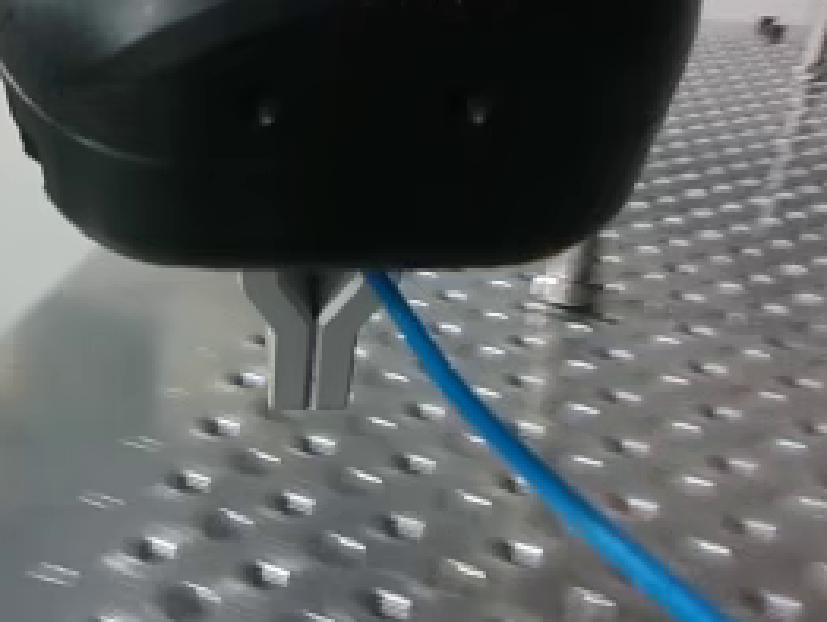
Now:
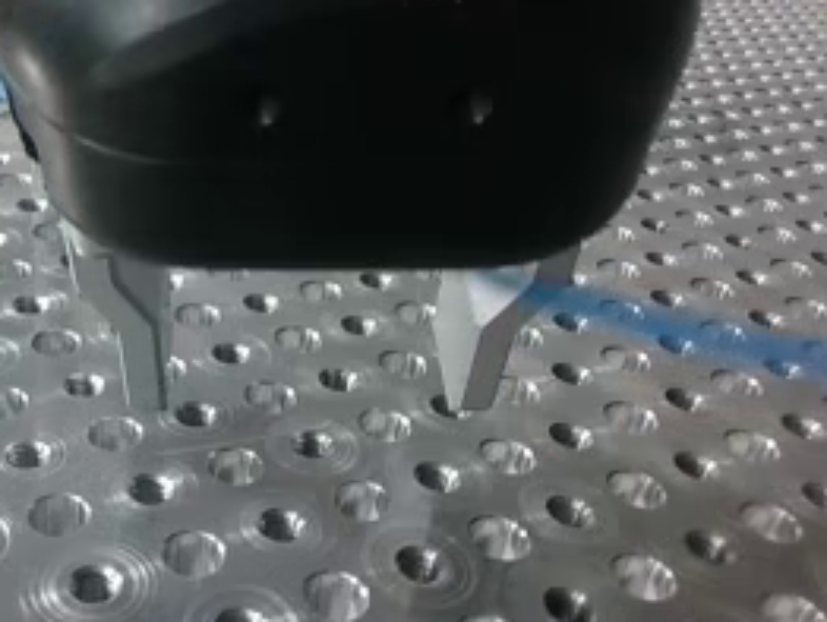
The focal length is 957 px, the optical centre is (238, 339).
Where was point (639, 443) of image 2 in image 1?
out of view
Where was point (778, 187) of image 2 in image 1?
out of view
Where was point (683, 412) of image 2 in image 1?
out of view
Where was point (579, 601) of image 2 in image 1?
out of view
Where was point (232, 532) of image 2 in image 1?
out of view
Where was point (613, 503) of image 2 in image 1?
out of view
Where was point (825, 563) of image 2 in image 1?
out of view
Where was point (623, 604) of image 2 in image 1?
out of view
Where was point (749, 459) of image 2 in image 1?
out of view
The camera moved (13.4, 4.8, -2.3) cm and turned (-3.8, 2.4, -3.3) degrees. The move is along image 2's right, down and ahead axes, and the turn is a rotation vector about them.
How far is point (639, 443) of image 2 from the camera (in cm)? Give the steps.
Same point in image 1: out of view, so can't triangulate
Depth by eye ≈ 16.2 cm
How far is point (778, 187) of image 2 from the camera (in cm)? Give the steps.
Same point in image 1: out of view, so can't triangulate
Depth by eye ≈ 27.1 cm
